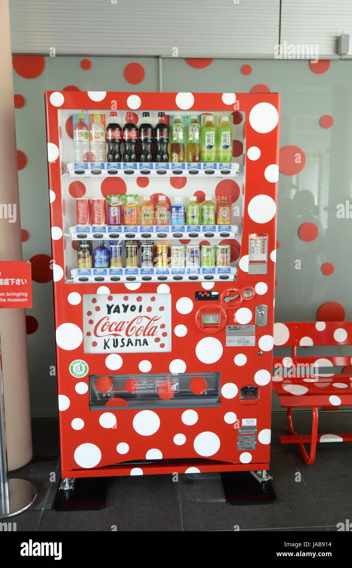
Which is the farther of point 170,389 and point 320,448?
point 320,448

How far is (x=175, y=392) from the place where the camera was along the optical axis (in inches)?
109

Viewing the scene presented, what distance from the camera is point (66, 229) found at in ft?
8.46

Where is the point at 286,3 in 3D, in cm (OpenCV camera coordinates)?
(85, -215, 332)

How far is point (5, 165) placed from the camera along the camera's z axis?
2.82 meters

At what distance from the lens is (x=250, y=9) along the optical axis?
3316 millimetres

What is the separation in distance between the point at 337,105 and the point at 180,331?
2.29m

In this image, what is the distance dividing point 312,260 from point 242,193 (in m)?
1.34

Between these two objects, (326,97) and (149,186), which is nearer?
(149,186)

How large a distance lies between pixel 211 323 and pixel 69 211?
3.59 ft

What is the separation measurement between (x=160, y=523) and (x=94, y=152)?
2175mm

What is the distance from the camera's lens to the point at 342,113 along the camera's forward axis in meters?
3.48

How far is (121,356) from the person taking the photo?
2.65 meters

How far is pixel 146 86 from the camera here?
336cm

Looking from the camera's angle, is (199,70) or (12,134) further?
(199,70)

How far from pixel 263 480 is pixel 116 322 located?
1.39 meters

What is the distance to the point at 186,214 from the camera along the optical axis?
2.65 metres

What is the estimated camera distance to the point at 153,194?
2658 mm

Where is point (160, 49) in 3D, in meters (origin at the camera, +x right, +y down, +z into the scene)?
(-0.12, -1.79, 3.30)

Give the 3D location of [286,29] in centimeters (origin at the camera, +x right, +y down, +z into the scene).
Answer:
(85, -197, 335)

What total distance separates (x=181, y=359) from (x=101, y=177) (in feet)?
3.95
